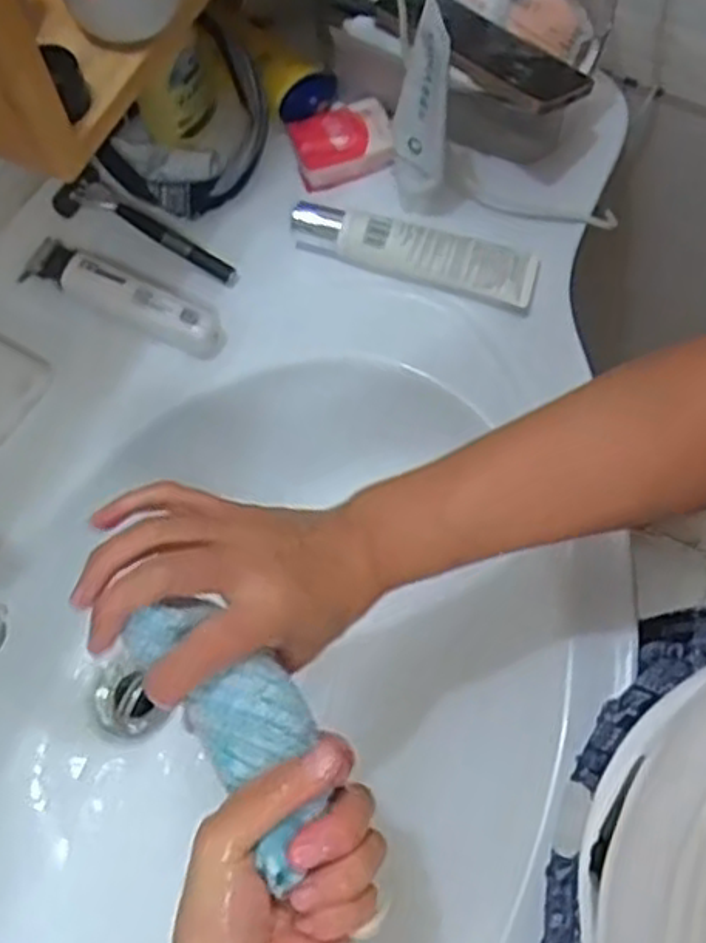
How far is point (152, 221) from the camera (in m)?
0.667
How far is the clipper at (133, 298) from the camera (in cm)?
65.7
